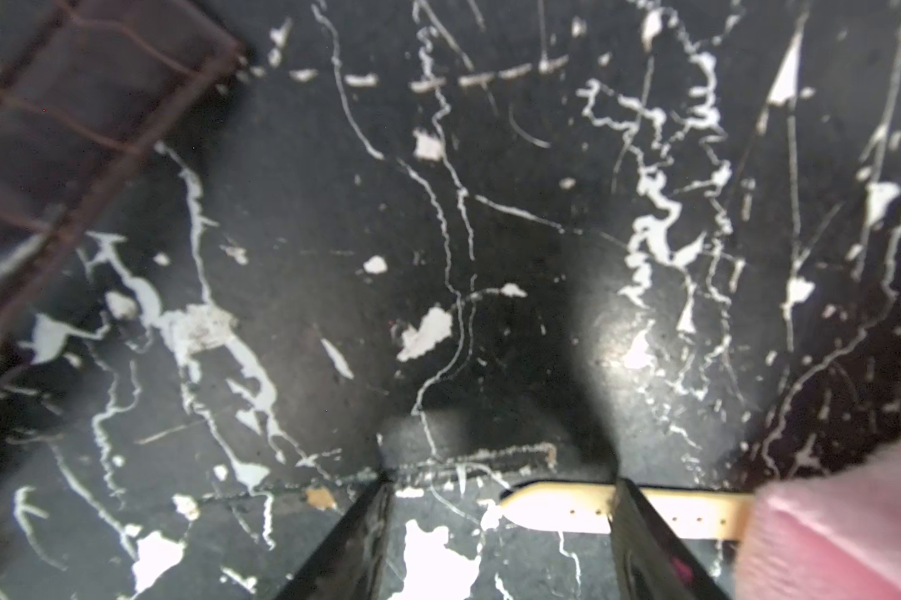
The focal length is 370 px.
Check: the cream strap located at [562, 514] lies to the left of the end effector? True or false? false
